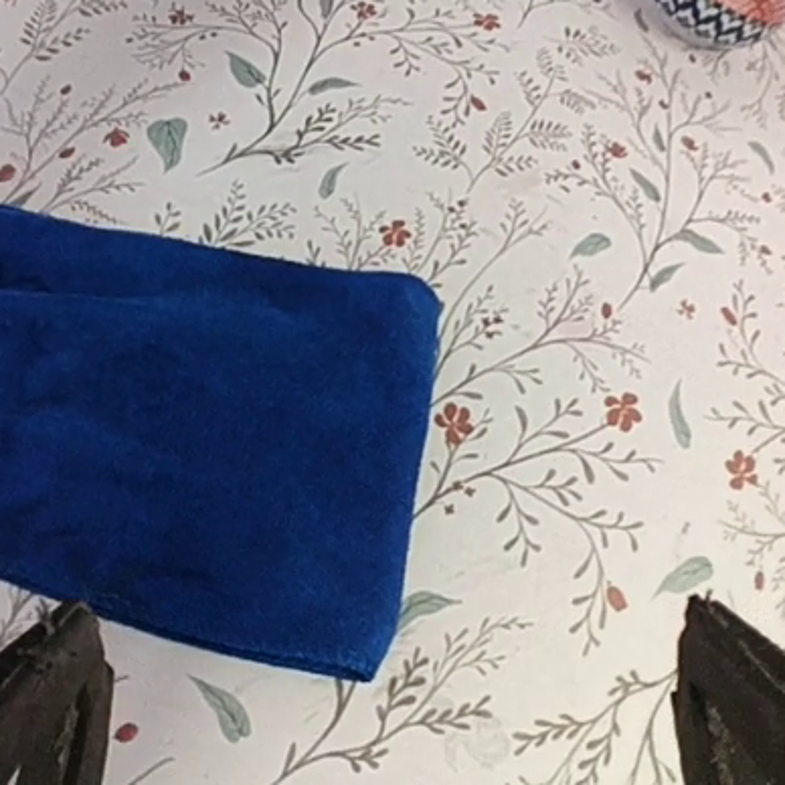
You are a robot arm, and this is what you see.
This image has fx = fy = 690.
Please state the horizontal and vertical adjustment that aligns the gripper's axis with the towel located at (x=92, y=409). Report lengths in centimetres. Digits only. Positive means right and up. [-10, -4]
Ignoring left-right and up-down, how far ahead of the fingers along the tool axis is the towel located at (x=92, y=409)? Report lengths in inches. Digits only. 5
